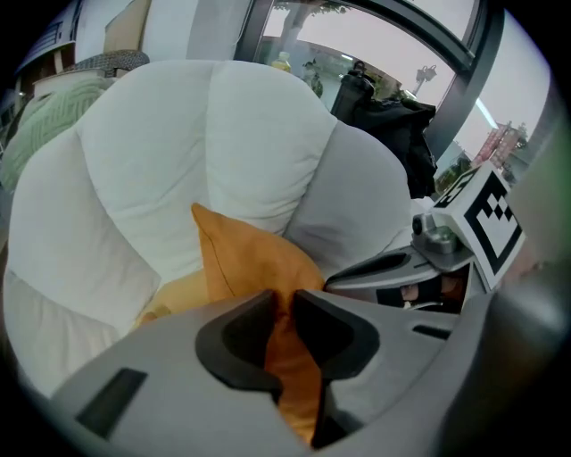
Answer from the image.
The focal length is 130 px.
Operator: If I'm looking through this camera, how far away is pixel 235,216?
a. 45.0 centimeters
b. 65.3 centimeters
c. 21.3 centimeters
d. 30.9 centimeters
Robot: c
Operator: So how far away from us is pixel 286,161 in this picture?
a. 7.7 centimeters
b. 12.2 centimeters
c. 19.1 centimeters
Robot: c
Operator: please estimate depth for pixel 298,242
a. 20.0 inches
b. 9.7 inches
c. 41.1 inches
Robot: b
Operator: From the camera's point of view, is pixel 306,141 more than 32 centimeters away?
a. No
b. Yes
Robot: a
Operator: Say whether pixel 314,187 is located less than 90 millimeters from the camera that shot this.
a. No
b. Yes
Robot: a
